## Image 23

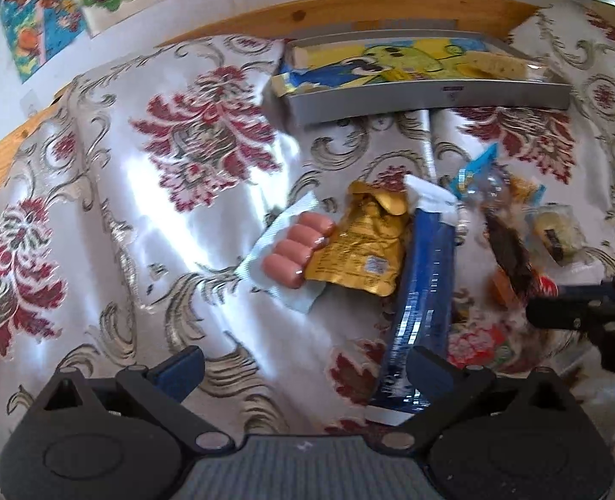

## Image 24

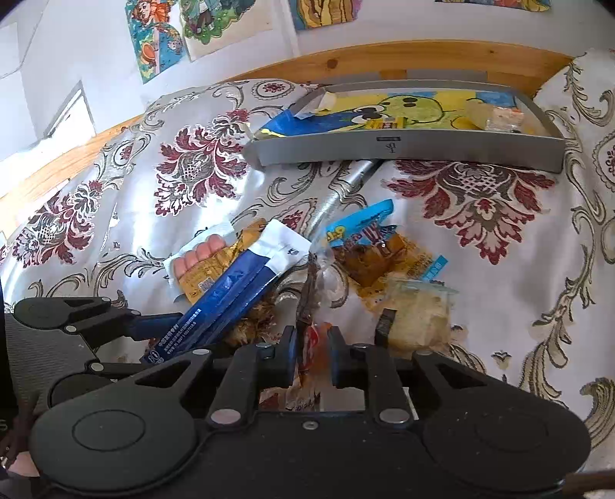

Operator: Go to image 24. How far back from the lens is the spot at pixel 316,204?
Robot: 10.4 inches
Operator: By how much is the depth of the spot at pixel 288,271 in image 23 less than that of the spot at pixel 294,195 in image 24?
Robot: 3.8 inches
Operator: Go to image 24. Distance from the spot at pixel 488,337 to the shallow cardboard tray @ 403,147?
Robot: 7.5 inches
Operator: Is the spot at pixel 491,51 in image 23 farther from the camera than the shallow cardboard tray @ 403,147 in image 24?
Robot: yep
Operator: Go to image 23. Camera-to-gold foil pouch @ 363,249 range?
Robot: 8.3 inches
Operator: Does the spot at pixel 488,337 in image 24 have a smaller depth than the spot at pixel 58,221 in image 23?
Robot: yep
